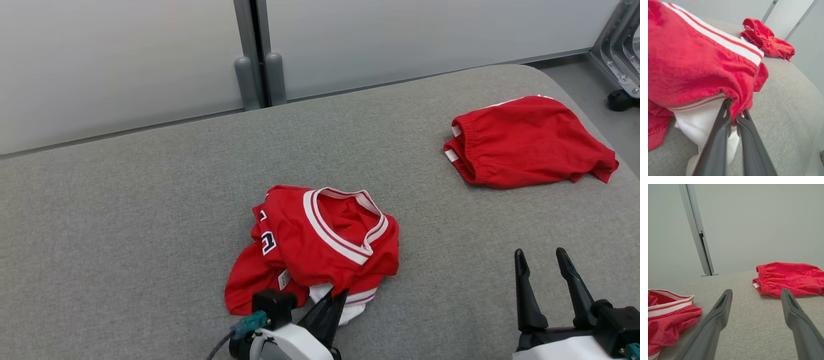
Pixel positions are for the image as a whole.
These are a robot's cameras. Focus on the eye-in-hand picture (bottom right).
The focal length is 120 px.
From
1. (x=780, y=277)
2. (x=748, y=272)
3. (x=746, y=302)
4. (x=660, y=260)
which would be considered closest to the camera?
(x=746, y=302)

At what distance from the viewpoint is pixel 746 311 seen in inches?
10.43

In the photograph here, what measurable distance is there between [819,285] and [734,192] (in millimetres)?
635

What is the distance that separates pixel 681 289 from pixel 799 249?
74.3 cm

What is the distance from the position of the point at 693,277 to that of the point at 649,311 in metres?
0.656

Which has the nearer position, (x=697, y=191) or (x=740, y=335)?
(x=740, y=335)

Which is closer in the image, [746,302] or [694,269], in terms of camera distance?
[746,302]

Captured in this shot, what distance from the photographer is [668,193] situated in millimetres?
674

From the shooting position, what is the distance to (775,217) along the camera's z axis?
717 millimetres

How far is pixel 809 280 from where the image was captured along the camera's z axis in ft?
1.023

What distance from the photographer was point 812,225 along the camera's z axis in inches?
28.71

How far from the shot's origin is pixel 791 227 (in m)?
0.736

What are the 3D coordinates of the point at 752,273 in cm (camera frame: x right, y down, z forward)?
(6.2, 0.7, 45.8)

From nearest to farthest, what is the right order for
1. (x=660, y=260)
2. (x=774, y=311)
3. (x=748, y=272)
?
1. (x=774, y=311)
2. (x=748, y=272)
3. (x=660, y=260)

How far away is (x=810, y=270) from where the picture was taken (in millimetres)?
364

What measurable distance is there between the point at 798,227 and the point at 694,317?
777 mm

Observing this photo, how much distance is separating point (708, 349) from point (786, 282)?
28.8 cm

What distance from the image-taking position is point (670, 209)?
0.701 meters

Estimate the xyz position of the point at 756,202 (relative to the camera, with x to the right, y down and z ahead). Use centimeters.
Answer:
(11.7, -38.4, 68.8)

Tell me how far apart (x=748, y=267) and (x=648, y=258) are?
601 mm

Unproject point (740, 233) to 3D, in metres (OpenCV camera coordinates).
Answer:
(0.026, -0.226, 0.749)

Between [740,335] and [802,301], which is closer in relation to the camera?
[740,335]

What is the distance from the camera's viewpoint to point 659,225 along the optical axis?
0.727m
